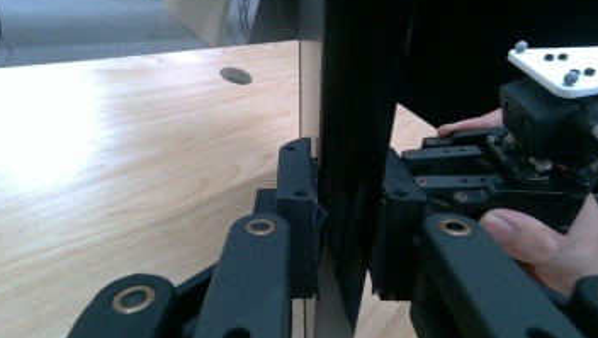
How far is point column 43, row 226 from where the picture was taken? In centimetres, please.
about 27.9 cm

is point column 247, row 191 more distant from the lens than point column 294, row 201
yes

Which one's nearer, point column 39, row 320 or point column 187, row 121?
point column 39, row 320

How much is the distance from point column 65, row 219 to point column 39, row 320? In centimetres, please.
about 8.2 cm

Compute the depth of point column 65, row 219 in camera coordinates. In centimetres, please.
about 29.0 cm

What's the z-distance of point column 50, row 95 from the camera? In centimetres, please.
about 39.1 cm

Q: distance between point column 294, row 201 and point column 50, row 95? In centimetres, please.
about 41.9 cm

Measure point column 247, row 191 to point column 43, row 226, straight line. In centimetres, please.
about 17.5 cm

